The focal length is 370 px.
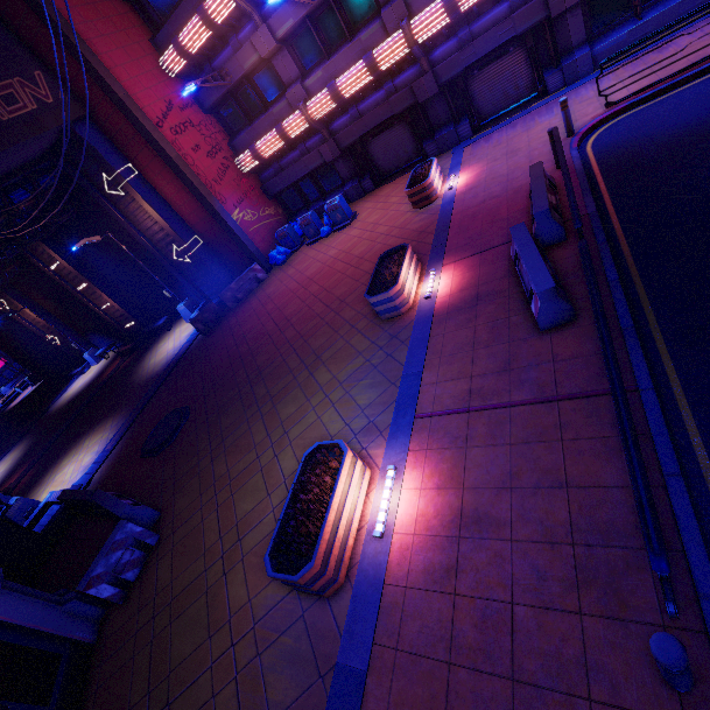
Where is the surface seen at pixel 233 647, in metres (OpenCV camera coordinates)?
(-1.93, 4.66, 5.90)

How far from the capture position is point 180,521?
354 inches

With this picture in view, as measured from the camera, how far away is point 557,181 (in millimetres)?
9908

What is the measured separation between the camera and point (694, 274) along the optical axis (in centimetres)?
607

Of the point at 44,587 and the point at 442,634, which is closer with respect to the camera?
the point at 442,634

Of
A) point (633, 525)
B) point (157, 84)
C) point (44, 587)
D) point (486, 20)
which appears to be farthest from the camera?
point (157, 84)

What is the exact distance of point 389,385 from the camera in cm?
810

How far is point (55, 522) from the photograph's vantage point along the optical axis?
1210cm

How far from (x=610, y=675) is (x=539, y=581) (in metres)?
0.95

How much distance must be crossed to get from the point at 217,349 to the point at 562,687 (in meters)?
14.9

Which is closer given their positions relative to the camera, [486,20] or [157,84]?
[486,20]

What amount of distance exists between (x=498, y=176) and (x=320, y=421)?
32.0 ft

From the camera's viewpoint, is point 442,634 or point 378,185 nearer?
point 442,634

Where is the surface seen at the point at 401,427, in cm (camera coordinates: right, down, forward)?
(89, 138, 706)

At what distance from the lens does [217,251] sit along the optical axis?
19.4 metres

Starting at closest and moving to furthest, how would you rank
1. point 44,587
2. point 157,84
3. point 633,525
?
point 633,525, point 44,587, point 157,84

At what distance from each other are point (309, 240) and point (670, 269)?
49.7 ft

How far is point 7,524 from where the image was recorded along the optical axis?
11216 mm

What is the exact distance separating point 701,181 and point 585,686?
894 cm

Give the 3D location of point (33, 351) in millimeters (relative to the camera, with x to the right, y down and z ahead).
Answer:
(-29093, -293, 33997)

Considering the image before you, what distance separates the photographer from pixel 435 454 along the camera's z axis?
6.26m

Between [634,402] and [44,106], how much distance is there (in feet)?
67.6

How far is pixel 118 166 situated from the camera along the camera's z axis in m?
16.4
